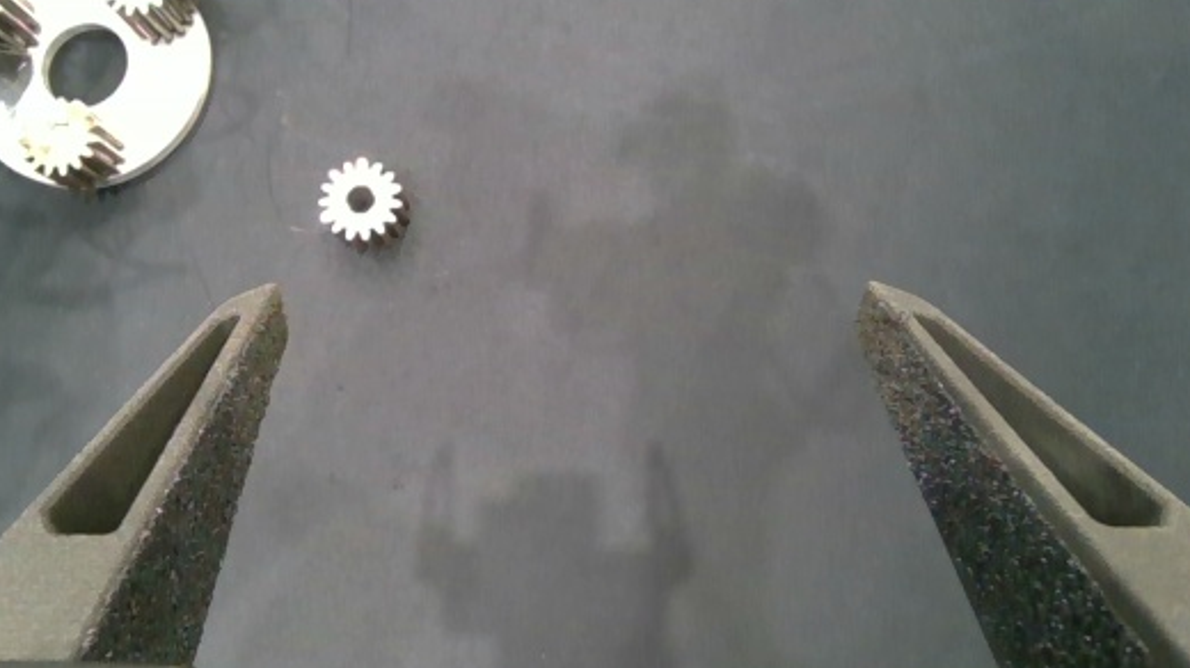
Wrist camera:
Side to side, the width of the smaller gear located at (72, 147) is about 0.054 m.
